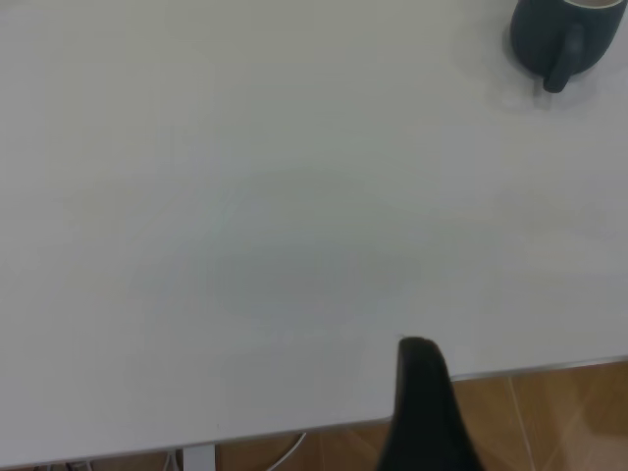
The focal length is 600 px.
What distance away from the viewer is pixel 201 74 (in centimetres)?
55.7

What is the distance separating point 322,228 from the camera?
49.2 centimetres

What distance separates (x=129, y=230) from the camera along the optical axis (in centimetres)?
49.3

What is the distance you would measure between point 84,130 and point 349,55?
248 mm

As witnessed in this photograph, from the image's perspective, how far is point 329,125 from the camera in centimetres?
53.3

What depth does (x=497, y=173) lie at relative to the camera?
0.51m

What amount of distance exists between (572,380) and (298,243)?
1.00 meters

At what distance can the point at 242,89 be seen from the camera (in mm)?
549

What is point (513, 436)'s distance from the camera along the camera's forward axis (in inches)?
48.15

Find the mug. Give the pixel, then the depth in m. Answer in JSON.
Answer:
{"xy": [570, 40], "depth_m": 0.481}

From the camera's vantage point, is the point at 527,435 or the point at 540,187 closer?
the point at 540,187

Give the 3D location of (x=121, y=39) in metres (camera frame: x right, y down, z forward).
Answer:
(-0.189, -0.193, 0.574)

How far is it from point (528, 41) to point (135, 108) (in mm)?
348

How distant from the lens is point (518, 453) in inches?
47.61

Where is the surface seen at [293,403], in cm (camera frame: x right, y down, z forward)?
(-1.9, 11.7, 43.6)

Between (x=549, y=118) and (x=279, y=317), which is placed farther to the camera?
(x=549, y=118)

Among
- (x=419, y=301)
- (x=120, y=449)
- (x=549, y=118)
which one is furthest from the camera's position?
(x=549, y=118)

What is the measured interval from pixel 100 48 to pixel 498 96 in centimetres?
37.1
